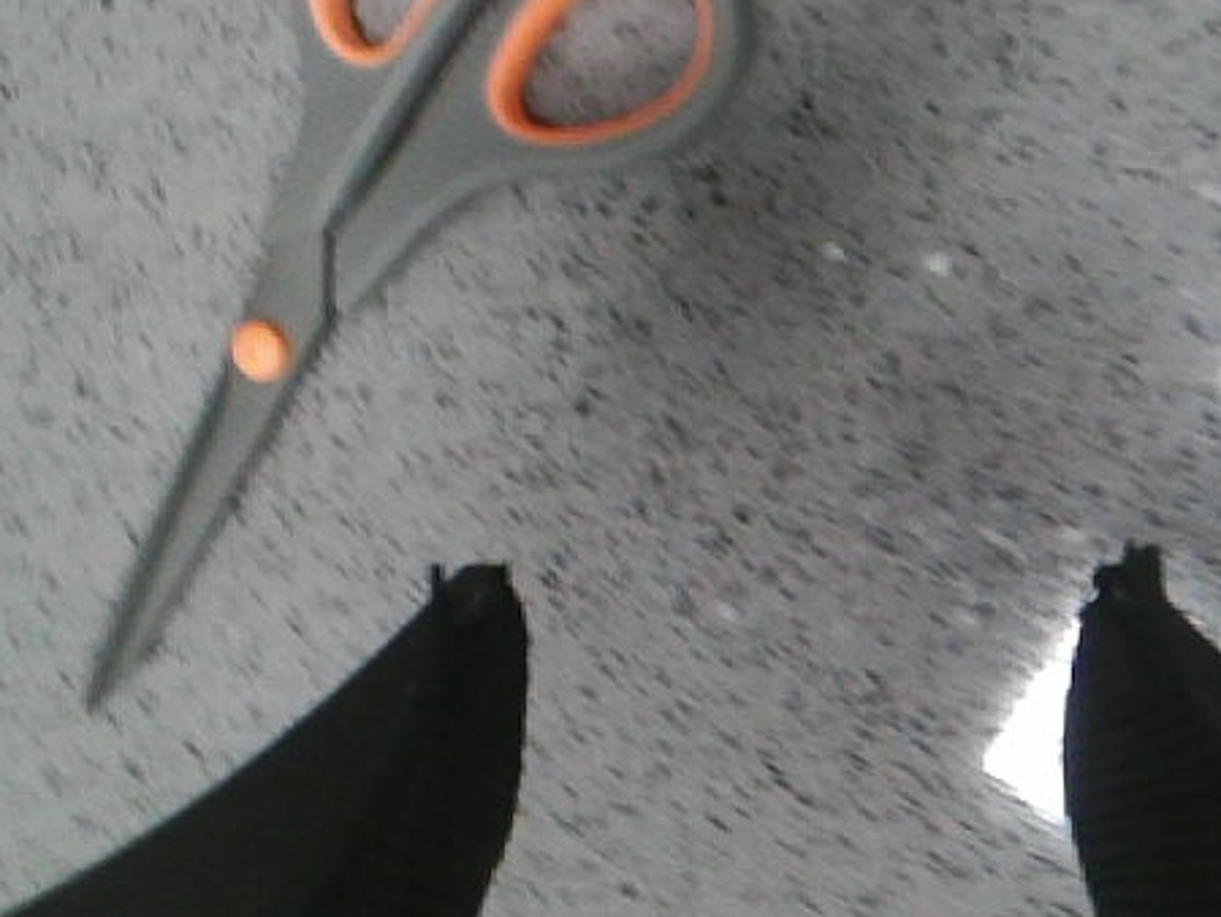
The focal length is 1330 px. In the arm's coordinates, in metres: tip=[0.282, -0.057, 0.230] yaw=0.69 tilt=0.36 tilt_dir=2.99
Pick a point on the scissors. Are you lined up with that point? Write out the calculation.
Scissors: at (416, 123)
Where the gripper would land: (947, 423)
Error right in the picture ≈ -0.095 m
Error up in the picture ≈ 0.048 m
Picture right, in the arm's axes = (cos(yaw), sin(yaw)) = (cos(0.69), sin(0.69)) = (0.771, 0.637)
Picture up, in the arm's axes = (-sin(yaw), cos(yaw)) = (-0.637, 0.771)
Move = error right * picture right + error up * picture up = -0.095 * (0.771, 0.637) + 0.048 * (-0.637, 0.771) = (-0.104, -0.024) m
Target = tip + move = (0.282, -0.057) + (-0.104, -0.024) = (0.178, -0.081) m
Length of the move = sqrt((-0.104)^2 + (-0.024)^2) = 0.107 m
Lined up (within 0.02 m)? 0.107 >= 0.02, so no
